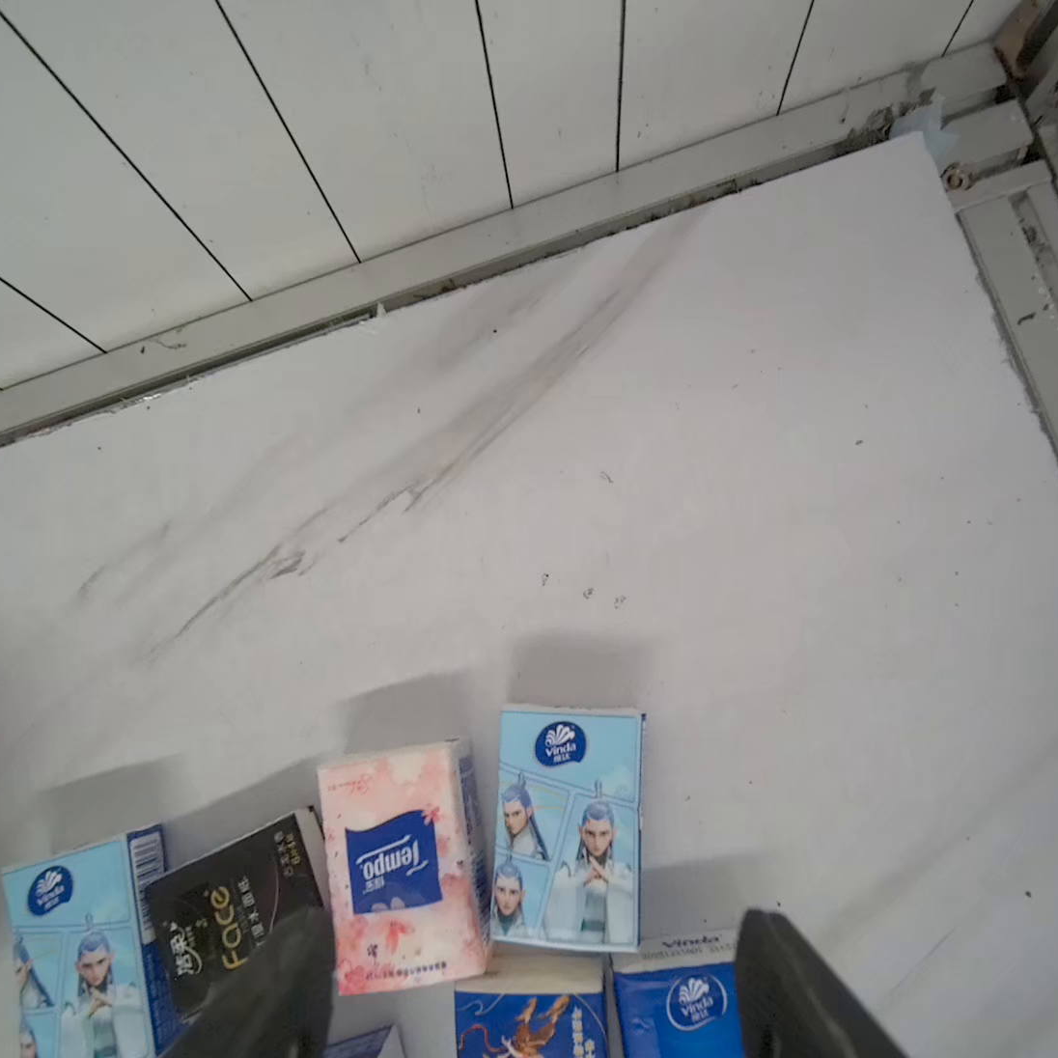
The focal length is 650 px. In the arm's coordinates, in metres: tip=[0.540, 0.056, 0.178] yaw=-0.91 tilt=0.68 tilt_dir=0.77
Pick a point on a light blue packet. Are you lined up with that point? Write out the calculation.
Light blue packet: pixel (572, 834)
Spot straight below the gripper: (572, 824)
Error right in the image ≈ 0.000 m
Error up in the image ≈ -0.002 m
Image right, in the arm's axes = (cos(yaw), sin(yaw)) = (cos(-0.91), sin(-0.91)) = (0.614, -0.790)
Image up, in the arm's axes = (-sin(yaw), cos(yaw)) = (0.790, 0.614)
Move = error right × image right + error up × image up = 0.000 × (0.614, -0.790) + (-0.002) × (0.790, 0.614) = (-0.002, -0.001) m
Target = tip + move = (0.540, 0.056) + (-0.002, -0.001) = (0.538, 0.055) m
Length of the move = √((-0.002)² + (-0.001)²) = 0.002 m
Lined up (within 0.02 m)? 0.002 < 0.02, so yes
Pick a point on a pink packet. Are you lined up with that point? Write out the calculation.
Pink packet: pixel (395, 861)
Spot straight below the gripper: (572, 824)
Error right in the image ≈ -0.062 m
Error up in the image ≈ -0.013 m
Image right, in the arm's axes = (cos(yaw), sin(yaw)) = (cos(-0.91), sin(-0.91)) = (0.614, -0.790)
Image up, in the arm's axes = (-sin(yaw), cos(yaw)) = (0.790, 0.614)
Move = error right × image right + error up × image up = -0.062 × (0.614, -0.790) + (-0.013) × (0.790, 0.614) = (-0.048, 0.041) m
Target = tip + move = (0.540, 0.056) + (-0.048, 0.041) = (0.492, 0.097) m
Length of the move = √((-0.048)² + 0.041²) = 0.063 m
Lined up (within 0.02 m)? 0.063 ≥ 0.02, so no
